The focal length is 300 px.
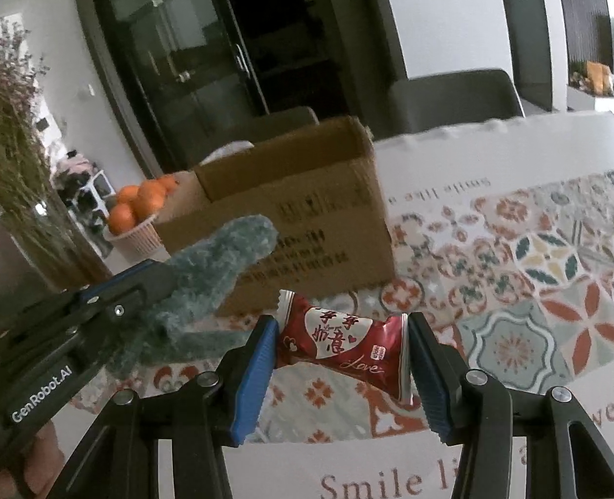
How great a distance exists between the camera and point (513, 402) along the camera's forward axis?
6.0cm

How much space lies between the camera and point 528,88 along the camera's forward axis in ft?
7.121

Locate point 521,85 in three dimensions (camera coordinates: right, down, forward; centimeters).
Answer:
(226.0, -178.6, 227.3)

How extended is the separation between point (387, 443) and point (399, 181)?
40.3 centimetres

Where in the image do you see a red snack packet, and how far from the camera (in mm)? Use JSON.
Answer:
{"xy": [343, 341], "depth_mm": 101}

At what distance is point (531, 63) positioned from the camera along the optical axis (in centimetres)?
189.0

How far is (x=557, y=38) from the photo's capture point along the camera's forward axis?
55.03 inches

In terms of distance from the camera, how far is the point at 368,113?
154.6cm

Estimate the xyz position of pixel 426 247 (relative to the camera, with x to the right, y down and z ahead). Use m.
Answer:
(0.146, -0.003, 0.351)

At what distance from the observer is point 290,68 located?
54.75 inches

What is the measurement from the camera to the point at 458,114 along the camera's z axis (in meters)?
0.617

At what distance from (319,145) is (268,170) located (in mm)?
76

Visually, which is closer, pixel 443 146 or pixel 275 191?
pixel 275 191

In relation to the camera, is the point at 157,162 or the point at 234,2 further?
the point at 157,162

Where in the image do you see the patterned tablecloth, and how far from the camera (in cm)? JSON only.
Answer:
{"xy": [580, 277], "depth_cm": 22.7}

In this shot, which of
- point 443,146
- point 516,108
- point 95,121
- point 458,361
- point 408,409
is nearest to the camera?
point 458,361

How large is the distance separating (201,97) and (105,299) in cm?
165.0

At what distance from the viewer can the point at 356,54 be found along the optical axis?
1335 millimetres

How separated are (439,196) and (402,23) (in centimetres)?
114.6
